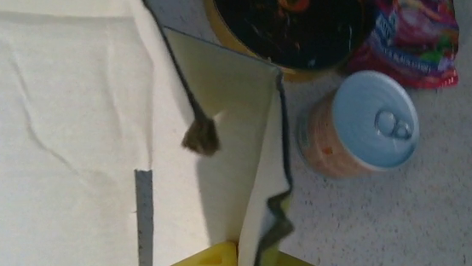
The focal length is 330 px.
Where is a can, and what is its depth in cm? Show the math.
Location: (361, 130)
Edge pixels: (313, 169), (408, 95)
Apparent span = sqrt((408 - 313)**2 + (169 - 95)**2) = 120 px
True span ~ 9.5 cm
Distance from the camera = focal length * true span / apparent span = 330 * 9.5 / 120 = 26.1 cm
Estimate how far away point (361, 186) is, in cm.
30.1
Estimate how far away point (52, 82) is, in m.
0.231
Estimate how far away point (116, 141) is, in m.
0.235
